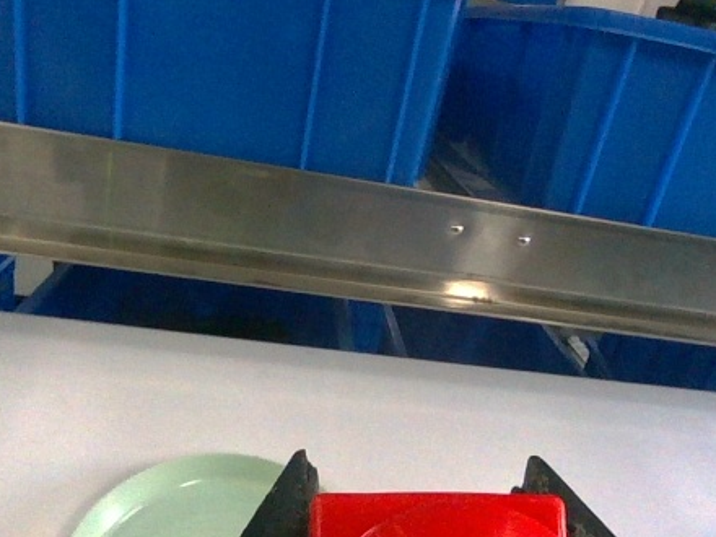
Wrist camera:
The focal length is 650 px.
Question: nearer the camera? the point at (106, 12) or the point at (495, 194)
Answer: The point at (106, 12).

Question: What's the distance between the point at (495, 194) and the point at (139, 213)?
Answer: 285 mm.

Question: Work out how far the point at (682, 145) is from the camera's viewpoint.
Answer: 519 mm.

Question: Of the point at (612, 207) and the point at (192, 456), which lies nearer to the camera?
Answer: The point at (192, 456).

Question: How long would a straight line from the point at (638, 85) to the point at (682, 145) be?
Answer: 64 mm.

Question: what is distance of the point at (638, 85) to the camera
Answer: 497 mm.

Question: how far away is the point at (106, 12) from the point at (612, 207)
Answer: 401 mm.

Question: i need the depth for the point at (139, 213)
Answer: 484 mm.

